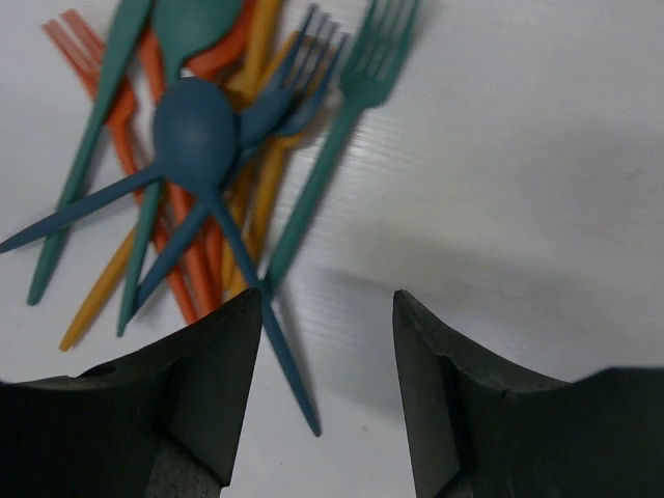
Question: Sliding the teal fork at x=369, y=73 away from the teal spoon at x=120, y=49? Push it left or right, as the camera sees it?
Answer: Right.

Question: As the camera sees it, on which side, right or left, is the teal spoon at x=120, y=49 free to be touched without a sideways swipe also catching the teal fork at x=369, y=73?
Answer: Left.

